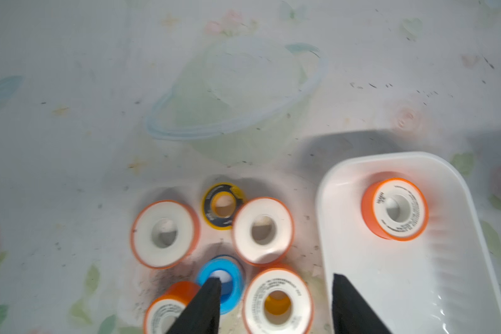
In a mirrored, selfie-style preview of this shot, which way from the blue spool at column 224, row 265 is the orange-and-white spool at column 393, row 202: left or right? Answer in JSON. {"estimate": "left"}
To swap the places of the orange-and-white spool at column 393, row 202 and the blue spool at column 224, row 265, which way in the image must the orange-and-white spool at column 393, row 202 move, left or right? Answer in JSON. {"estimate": "left"}
